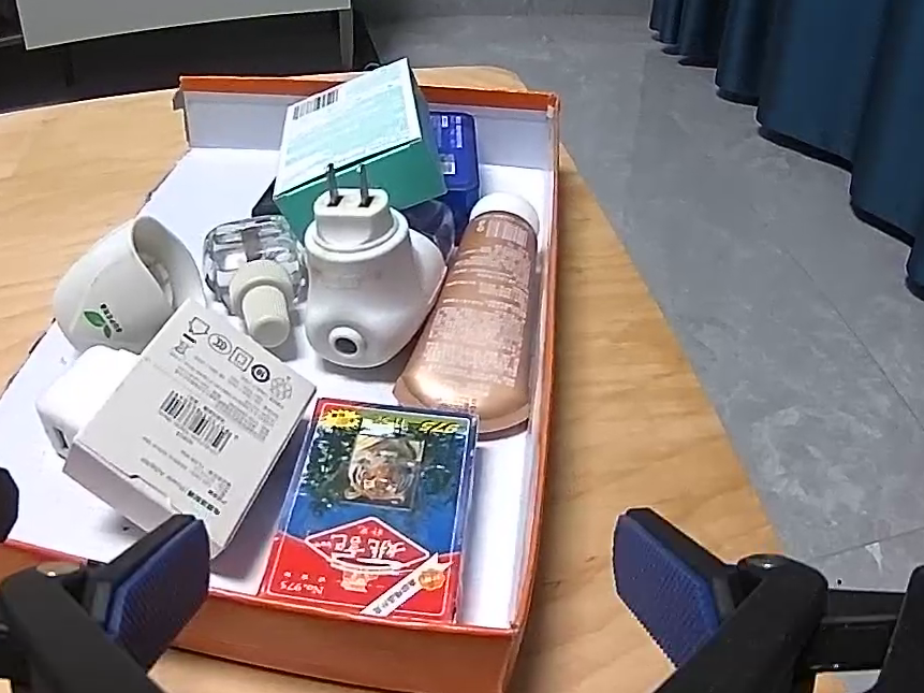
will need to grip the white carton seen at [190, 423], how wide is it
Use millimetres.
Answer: 63 millimetres
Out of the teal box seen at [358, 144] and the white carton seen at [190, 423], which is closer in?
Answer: the white carton
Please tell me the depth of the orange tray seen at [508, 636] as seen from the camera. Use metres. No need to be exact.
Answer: 0.20 metres
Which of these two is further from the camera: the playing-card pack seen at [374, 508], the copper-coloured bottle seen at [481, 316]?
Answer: the copper-coloured bottle
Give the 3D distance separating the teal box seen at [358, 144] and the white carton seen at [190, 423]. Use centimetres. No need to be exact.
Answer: 16 centimetres
